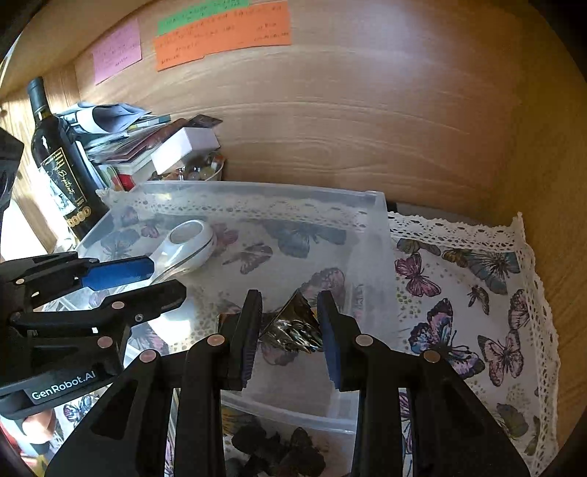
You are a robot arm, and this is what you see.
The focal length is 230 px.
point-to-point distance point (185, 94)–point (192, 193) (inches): 6.3
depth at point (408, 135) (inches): 9.1
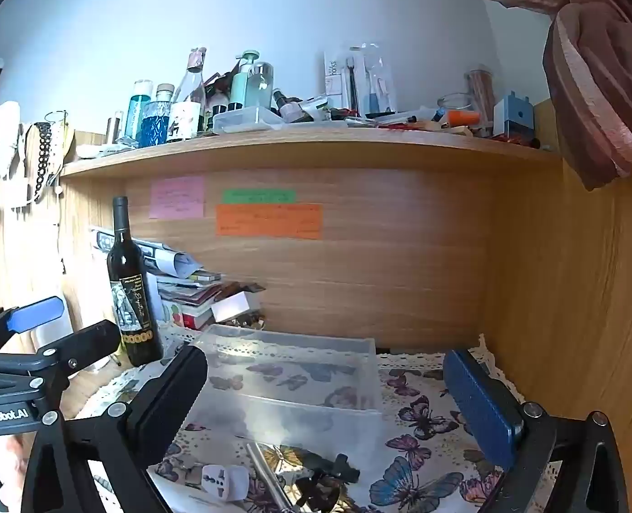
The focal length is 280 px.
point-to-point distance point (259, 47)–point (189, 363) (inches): 24.1
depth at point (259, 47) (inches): 18.1
